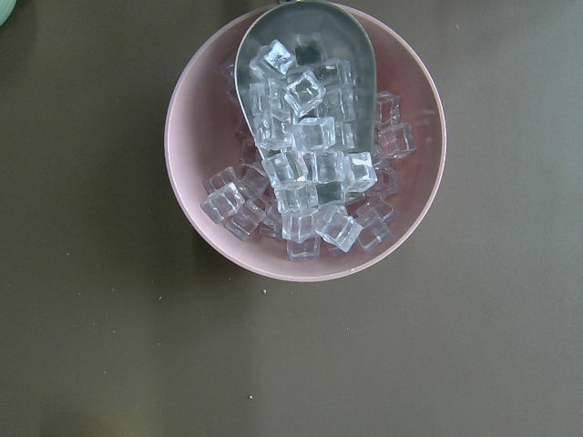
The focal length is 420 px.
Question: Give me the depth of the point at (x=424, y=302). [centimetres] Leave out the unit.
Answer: 39.0

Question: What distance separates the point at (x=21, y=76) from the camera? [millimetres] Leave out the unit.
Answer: 398

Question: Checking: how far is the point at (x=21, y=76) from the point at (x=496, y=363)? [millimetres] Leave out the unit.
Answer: 521

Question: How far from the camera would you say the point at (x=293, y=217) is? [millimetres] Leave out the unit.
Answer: 311

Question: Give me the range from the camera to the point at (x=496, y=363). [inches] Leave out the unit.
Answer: 15.3

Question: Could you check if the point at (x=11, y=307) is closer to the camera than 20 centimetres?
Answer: no

